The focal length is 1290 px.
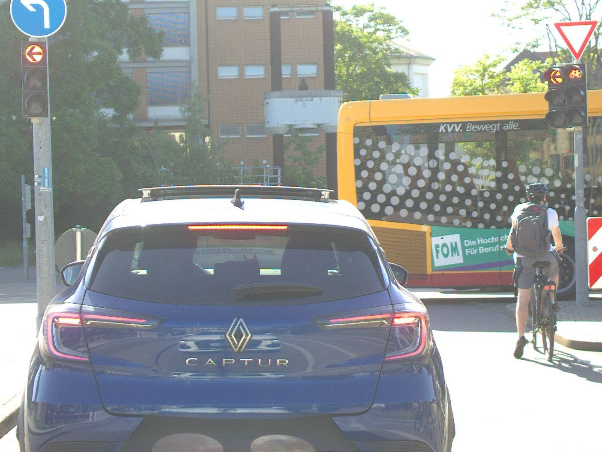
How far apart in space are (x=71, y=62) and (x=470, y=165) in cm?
3717

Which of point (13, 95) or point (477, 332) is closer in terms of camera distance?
point (477, 332)

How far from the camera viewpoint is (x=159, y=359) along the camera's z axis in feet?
15.9

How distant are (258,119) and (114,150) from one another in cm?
1976

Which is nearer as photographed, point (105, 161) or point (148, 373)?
point (148, 373)

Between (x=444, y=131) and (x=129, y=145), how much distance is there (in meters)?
43.8

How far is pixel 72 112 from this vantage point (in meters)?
52.8

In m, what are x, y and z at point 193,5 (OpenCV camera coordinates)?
(-6.61, -13.48, 79.36)

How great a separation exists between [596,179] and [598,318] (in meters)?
5.97

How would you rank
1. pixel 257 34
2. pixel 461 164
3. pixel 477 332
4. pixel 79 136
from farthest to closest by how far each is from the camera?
pixel 257 34, pixel 79 136, pixel 461 164, pixel 477 332

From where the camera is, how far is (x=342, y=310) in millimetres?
4963

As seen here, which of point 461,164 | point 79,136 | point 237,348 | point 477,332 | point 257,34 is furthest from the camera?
point 257,34

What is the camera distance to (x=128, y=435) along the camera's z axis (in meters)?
4.82

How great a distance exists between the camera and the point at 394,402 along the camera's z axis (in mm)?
4938

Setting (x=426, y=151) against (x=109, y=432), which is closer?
(x=109, y=432)

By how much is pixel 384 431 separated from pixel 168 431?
0.81 meters

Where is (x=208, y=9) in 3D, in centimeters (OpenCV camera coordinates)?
(-569, -1321, 7929)

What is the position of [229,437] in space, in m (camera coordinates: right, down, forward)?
(-0.28, 0.81, 4.96)

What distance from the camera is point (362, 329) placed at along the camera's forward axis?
4.91 meters

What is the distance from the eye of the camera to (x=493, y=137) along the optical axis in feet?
71.2

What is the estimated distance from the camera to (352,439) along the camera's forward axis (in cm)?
489

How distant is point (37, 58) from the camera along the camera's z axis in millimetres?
52067

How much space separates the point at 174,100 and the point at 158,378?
7543cm
